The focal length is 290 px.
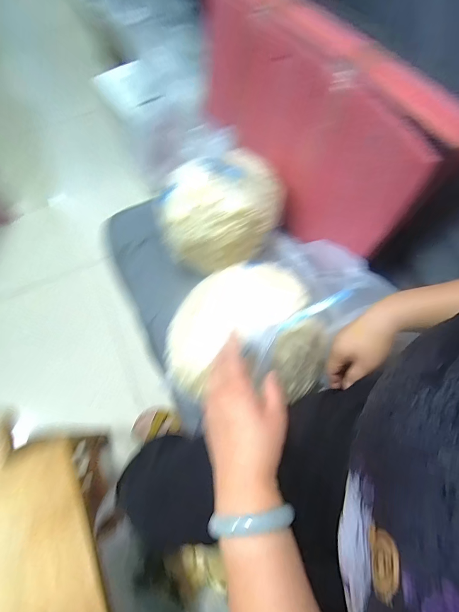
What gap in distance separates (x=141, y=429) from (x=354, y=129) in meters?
0.826

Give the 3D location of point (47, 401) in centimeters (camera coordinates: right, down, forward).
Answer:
(-64.2, 33.9, 102.1)

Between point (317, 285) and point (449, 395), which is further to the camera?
point (317, 285)

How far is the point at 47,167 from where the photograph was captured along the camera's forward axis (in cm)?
144.4

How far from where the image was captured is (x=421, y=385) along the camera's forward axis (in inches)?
7.13

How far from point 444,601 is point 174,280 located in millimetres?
524

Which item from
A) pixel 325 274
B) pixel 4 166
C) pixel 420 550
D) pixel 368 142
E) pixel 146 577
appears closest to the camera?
pixel 420 550

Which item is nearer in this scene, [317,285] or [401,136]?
[401,136]

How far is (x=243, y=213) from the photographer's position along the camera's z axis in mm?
467

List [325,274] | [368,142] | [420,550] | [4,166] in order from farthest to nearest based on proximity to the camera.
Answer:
[4,166]
[325,274]
[368,142]
[420,550]

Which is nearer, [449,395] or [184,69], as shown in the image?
[449,395]

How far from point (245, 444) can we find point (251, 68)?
0.591 meters

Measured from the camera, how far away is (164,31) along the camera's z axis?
2.061 ft

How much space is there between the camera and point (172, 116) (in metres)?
0.712

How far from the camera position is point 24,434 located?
982mm

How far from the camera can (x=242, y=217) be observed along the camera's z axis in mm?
470

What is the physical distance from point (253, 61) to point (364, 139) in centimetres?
25.4

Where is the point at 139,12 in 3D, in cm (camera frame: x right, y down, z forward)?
(-19.1, -62.3, 61.2)

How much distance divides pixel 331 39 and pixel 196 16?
0.397 metres

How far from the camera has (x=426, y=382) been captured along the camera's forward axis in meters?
0.179

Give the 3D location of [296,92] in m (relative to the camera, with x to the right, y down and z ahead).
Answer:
(0.106, -0.335, 0.454)

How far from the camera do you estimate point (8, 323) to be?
1077mm

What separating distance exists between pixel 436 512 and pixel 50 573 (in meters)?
0.399
